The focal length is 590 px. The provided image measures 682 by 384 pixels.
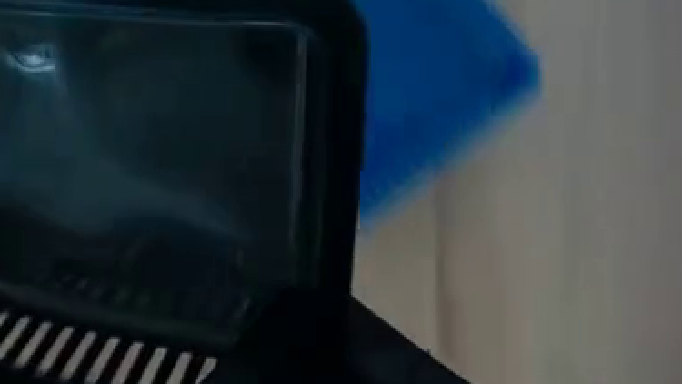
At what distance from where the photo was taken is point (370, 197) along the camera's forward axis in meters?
0.298

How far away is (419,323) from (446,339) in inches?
0.70

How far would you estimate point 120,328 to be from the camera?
0.185m

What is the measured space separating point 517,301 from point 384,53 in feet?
0.509

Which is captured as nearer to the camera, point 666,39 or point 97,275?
point 97,275

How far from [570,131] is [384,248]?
115 millimetres

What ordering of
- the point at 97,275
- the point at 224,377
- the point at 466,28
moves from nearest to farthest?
1. the point at 224,377
2. the point at 97,275
3. the point at 466,28

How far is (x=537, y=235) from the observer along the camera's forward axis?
0.336 metres

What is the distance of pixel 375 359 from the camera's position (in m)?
0.075

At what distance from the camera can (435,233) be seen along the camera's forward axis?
339mm

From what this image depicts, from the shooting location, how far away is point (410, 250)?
1.119 feet

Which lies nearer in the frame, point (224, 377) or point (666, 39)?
point (224, 377)

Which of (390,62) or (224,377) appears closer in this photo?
(224,377)

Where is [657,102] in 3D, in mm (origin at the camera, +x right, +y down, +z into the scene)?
(160, -45, 326)

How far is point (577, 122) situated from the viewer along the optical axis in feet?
1.080

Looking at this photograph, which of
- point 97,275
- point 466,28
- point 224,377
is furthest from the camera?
point 466,28

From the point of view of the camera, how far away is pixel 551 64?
32.8cm

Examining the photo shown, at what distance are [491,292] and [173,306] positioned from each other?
0.208 metres

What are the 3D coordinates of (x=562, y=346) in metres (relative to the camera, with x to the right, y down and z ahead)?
(0.121, 0.086, 0.340)

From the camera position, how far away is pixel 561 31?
0.326 m

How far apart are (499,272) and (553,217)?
41 millimetres

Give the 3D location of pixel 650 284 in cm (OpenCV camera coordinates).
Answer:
(16.3, 5.0, 33.4)

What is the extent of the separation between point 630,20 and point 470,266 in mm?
150
